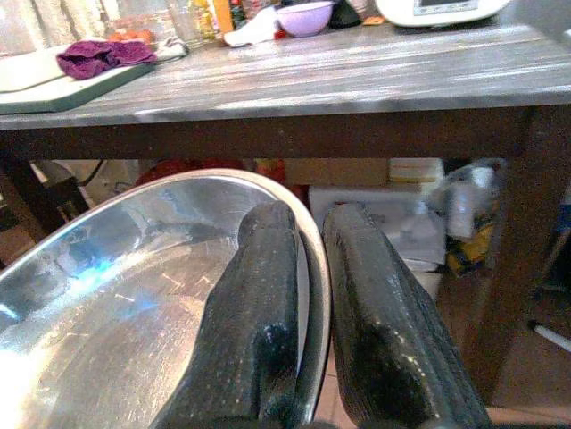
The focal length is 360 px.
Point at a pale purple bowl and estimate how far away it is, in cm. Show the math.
Pixel: (304, 20)
Opposite edges: (280, 23), (330, 16)
Apparent size = √((330 - 280)² + (23 - 16)²) = 50 px
True size ≈ 12.1 cm
Depth = focal length · true size / apparent size = 360 · 12.1 / 50 = 87.1 cm
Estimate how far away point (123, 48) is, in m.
0.809
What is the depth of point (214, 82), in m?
0.612
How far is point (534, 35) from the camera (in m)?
0.568
